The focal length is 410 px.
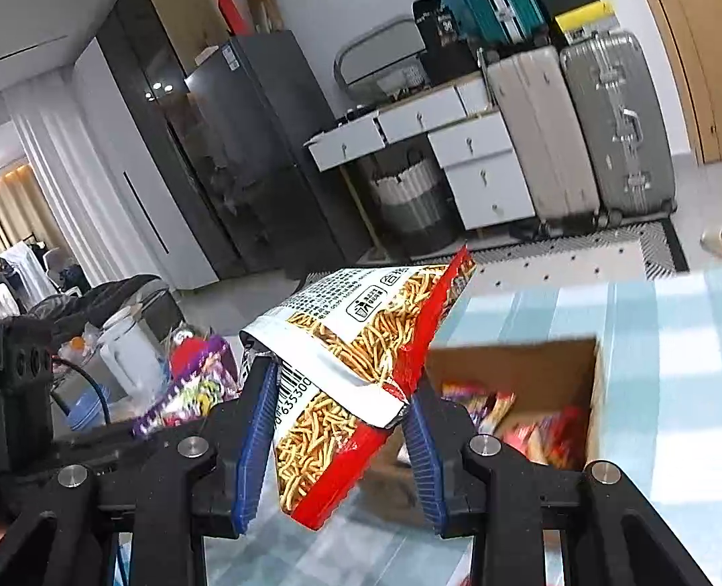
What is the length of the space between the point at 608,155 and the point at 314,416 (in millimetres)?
1971

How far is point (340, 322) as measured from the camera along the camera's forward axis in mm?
121

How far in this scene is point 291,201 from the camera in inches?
104.73

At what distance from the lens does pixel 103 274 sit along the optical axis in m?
3.552

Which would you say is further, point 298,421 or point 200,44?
point 200,44

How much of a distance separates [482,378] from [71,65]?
4.796 metres

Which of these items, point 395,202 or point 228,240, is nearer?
point 395,202

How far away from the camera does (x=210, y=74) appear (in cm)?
234.4

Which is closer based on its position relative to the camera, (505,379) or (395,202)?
(505,379)

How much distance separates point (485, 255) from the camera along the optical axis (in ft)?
6.854

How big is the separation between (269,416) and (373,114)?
2.200 meters

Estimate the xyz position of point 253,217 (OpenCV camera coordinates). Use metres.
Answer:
(-0.828, -0.580, 3.066)

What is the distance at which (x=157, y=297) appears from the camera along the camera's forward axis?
2052 millimetres

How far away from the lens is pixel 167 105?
9.082ft

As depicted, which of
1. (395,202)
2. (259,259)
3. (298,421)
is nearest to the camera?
(298,421)

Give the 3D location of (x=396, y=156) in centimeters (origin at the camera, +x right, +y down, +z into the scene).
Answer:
(20.9, -77.7, 226.3)

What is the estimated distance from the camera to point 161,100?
276.9 centimetres

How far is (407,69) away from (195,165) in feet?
6.138

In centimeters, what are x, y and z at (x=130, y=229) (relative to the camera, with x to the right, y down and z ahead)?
(-235.7, -63.1, 371.9)

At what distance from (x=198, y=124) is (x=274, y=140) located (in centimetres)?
80.9

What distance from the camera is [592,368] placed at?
396 mm

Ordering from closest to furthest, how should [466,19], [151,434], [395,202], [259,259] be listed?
[151,434] → [466,19] → [395,202] → [259,259]

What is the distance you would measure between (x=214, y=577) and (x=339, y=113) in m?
2.782
